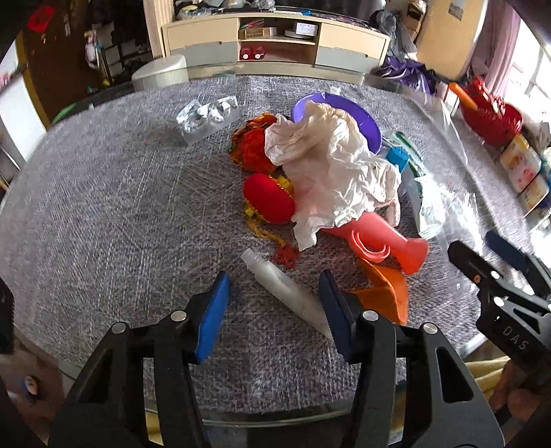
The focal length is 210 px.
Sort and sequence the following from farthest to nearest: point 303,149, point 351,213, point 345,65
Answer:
point 345,65 > point 303,149 > point 351,213

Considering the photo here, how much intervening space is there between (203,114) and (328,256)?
16.5 cm

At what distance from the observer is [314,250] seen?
0.459 feet

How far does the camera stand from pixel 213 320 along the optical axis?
8.0 centimetres

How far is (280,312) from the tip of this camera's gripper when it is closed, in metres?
0.023

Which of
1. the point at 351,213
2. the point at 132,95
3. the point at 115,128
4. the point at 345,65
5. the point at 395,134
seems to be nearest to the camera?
the point at 351,213

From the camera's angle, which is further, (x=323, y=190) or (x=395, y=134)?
(x=395, y=134)

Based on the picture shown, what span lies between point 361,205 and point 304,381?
0.347 ft

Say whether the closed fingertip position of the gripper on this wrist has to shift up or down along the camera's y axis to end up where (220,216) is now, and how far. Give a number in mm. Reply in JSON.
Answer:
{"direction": "up", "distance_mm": 39}

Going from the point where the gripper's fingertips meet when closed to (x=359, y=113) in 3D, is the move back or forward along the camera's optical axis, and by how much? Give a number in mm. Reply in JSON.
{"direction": "forward", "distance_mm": 39}

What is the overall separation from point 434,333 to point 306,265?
90 mm

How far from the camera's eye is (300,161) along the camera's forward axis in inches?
5.24

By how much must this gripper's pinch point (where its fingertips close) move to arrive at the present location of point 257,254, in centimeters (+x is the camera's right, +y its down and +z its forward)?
(-1.2, -1.4, 0.4)

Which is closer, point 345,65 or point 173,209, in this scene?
point 173,209

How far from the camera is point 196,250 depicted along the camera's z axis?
13.4cm

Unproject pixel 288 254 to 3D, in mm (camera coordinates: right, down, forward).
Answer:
(8, 21, 137)

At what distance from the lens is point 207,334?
0.071m

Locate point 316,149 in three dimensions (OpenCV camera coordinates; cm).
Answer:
(2.6, -4.6, 12.8)

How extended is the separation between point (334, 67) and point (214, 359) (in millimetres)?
1591

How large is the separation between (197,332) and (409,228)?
171 millimetres

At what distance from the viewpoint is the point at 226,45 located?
97.6 centimetres

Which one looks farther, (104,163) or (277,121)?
(104,163)

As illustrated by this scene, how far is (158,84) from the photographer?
0.788m

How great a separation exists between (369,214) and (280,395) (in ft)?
0.399

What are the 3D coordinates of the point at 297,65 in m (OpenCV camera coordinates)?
(0.139, -1.043, 1.133)

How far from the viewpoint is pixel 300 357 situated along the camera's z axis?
10.4 centimetres

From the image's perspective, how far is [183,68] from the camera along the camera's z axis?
86.7 cm
